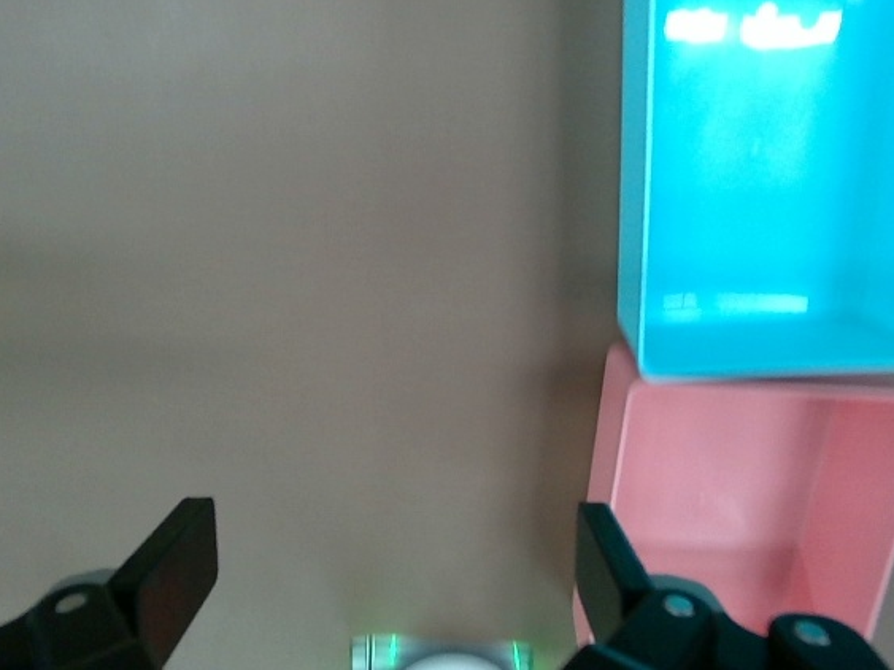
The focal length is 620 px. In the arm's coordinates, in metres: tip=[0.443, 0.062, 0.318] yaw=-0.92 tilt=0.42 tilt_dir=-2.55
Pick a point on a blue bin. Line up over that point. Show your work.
Blue bin: pixel (782, 250)
Where the gripper would land: (431, 150)
Error right in the image ~ 0.277 m
Error up in the image ~ -0.089 m
Image right, in the arm's axes = (cos(yaw), sin(yaw)) = (cos(-0.92), sin(-0.92)) = (0.606, -0.796)
Image up, in the arm's axes = (-sin(yaw), cos(yaw)) = (0.796, 0.606)
Move = error right * image right + error up * image up = 0.277 * (0.606, -0.796) + (-0.089) * (0.796, 0.606) = (0.097, -0.274) m
Goal = tip + move = (0.443, 0.062) + (0.097, -0.274) = (0.540, -0.212) m
Distance to move = sqrt(0.097**2 + (-0.274)**2) = 0.291 m
Lined up to begin with (within 0.02 m)? 0.291 >= 0.02, so no
